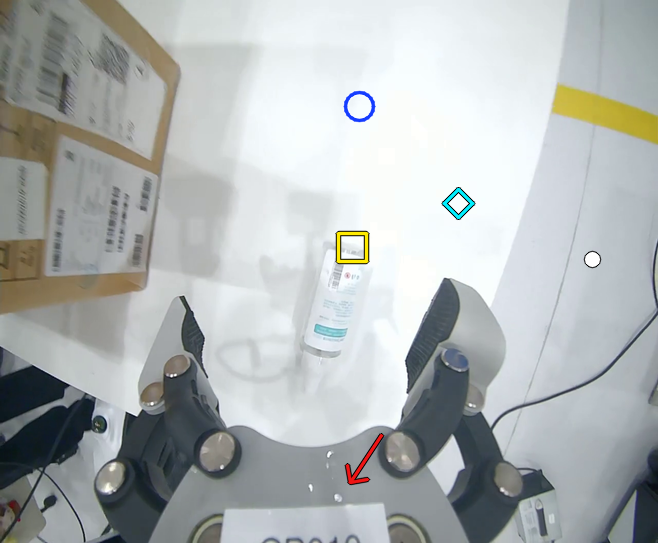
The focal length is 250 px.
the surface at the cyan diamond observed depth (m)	0.22
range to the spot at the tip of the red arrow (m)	0.05
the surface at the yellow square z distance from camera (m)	0.24
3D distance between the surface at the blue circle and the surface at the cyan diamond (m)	0.13
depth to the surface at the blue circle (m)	0.22
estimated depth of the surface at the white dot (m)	0.70
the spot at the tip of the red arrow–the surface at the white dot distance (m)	1.03
